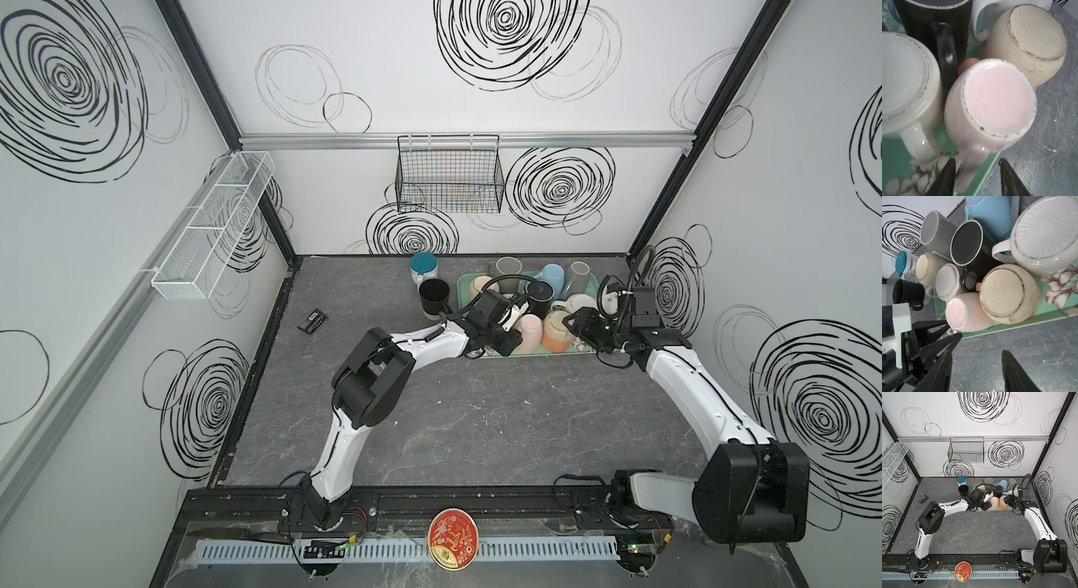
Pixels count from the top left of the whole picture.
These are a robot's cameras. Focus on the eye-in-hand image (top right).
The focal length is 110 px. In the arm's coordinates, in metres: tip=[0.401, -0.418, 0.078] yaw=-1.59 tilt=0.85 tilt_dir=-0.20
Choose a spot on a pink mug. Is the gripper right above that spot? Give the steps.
Pink mug: pixel (998, 98)
Where the gripper would land: (977, 164)
Offset right in the image ≈ 0.006 m
Offset up in the image ≈ 0.040 m
Image right, in the arm's axes = (cos(yaw), sin(yaw)) = (cos(-1.59), sin(-1.59)) = (-0.019, -1.000)
Image up, in the arm's axes = (-sin(yaw), cos(yaw)) = (1.000, -0.019)
Move = offset right × image right + offset up × image up = 0.006 × (-0.019, -1.000) + 0.040 × (1.000, -0.019) = (0.040, -0.007) m
Goal = tip + move = (0.401, -0.418) + (0.040, -0.007) = (0.441, -0.425) m
Length of the move = √(0.040² + (-0.007)²) = 0.041 m
Lined up (within 0.02 m)? 0.041 ≥ 0.02, so no
